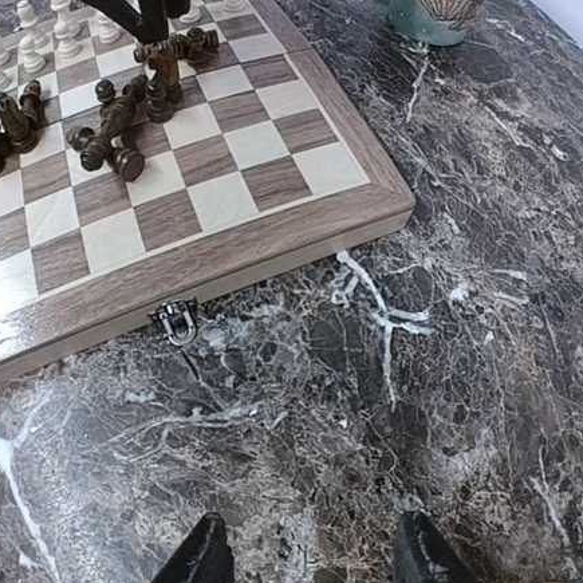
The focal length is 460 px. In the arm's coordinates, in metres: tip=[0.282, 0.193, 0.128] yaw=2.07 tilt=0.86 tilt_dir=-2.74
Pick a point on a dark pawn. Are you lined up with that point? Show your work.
Dark pawn: at (0, 145)
Going straight down, the gripper lands at: (285, 510)
Gap right in the picture ≈ -0.182 m
Gap up in the picture ≈ 0.187 m
Picture right, in the arm's axes = (cos(yaw), sin(yaw)) = (cos(2.07), sin(2.07)) = (-0.479, 0.878)
Picture up, in the arm's axes = (-sin(yaw), cos(yaw)) = (-0.878, -0.479)
Move = gap right * picture right + gap up * picture up = -0.182 * (-0.479, 0.878) + 0.187 * (-0.878, -0.479) = (-0.077, -0.249) m
Goal = tip + move = (0.282, 0.193) + (-0.077, -0.249) = (0.205, -0.056) m
Distance to move = sqrt((-0.077)^2 + (-0.249)^2) = 0.261 m
Lined up (within 0.02 m)? 0.261 >= 0.02, so no
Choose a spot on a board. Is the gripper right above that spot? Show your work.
Board: at (48, 259)
Going straight down, the gripper lands at: (285, 510)
Gap right in the picture ≈ -0.127 m
Gap up in the picture ≈ 0.115 m
Picture right, in the arm's axes = (cos(yaw), sin(yaw)) = (cos(2.07), sin(2.07)) = (-0.479, 0.878)
Picture up, in the arm's axes = (-sin(yaw), cos(yaw)) = (-0.878, -0.479)
Move = gap right * picture right + gap up * picture up = -0.127 * (-0.479, 0.878) + 0.115 * (-0.878, -0.479) = (-0.040, -0.167) m
Goal = tip + move = (0.282, 0.193) + (-0.040, -0.167) = (0.242, 0.026) m
Distance to move = sqrt((-0.040)^2 + (-0.167)^2) = 0.172 m
Lined up (within 0.02 m)? 0.172 >= 0.02, so no
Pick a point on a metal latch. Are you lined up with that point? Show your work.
Metal latch: at (173, 316)
Going straight down, the gripper lands at: (285, 510)
Gap right in the picture ≈ -0.058 m
Gap up in the picture ≈ 0.093 m
Picture right, in the arm's axes = (cos(yaw), sin(yaw)) = (cos(2.07), sin(2.07)) = (-0.479, 0.878)
Picture up, in the arm's axes = (-sin(yaw), cos(yaw)) = (-0.878, -0.479)
Move = gap right * picture right + gap up * picture up = -0.058 * (-0.479, 0.878) + 0.093 * (-0.878, -0.479) = (-0.054, -0.095) m
Goal = tip + move = (0.282, 0.193) + (-0.054, -0.095) = (0.228, 0.098) m
Distance to move = sqrt((-0.054)^2 + (-0.095)^2) = 0.109 m
Lined up (within 0.02 m)? 0.109 >= 0.02, so no
